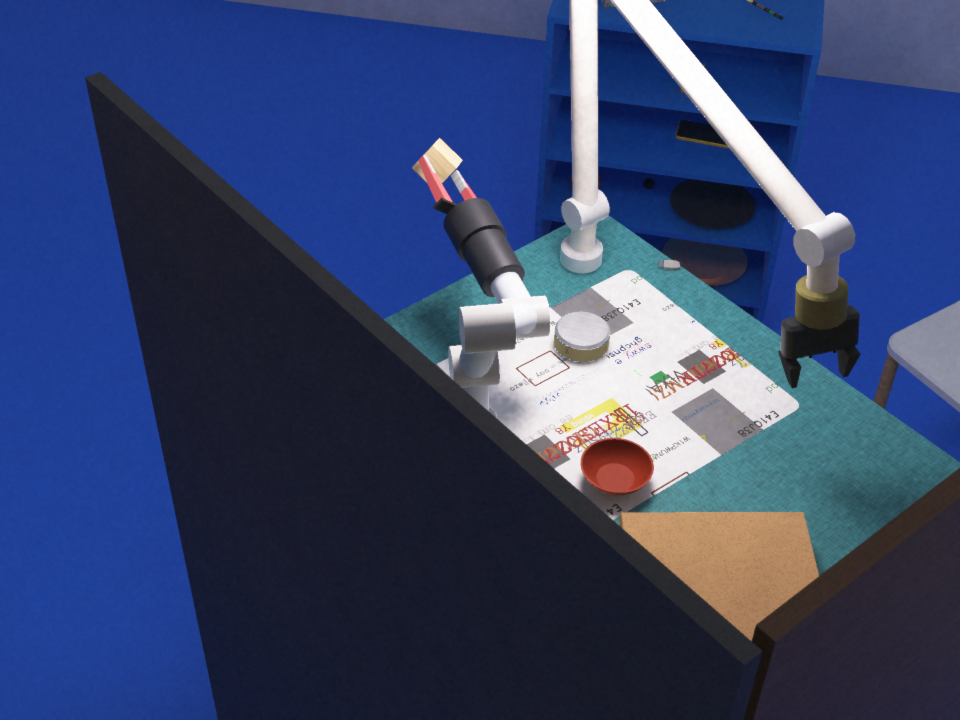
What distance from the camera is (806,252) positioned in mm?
1759

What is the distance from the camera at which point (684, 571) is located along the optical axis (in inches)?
69.73

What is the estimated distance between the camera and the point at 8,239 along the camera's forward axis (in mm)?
3788

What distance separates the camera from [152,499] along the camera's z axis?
3.13m

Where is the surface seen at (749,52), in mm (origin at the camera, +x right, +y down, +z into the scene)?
(616, -703, 3173)

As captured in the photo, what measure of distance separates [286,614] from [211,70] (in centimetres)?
288.2

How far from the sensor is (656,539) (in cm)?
180.8

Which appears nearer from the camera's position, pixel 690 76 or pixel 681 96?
pixel 690 76

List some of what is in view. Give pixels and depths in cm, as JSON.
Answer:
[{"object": "cube", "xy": [440, 160], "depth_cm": 211.4}]

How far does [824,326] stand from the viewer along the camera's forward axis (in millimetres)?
1806

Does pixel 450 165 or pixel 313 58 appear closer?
pixel 450 165

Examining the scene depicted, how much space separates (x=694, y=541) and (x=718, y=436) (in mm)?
245

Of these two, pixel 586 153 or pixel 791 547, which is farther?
pixel 586 153

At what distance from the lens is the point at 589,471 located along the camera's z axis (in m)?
1.94

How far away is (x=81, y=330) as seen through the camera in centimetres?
353.1

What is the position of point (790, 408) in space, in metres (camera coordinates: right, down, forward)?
(0.459, 0.072, 2.050)

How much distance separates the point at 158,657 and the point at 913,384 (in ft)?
6.29

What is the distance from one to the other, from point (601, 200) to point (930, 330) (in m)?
1.05
